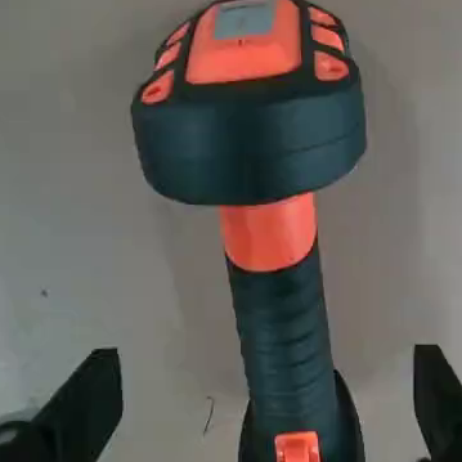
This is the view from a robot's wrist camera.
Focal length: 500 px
In the end effector's frame, what displacement reaches the orange-handled black barcode scanner at pixel <250, 119>, in centimetres? Return JSON. Count right and down and forward as positive. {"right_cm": -0.4, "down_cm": -7.2, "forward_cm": -2.2}
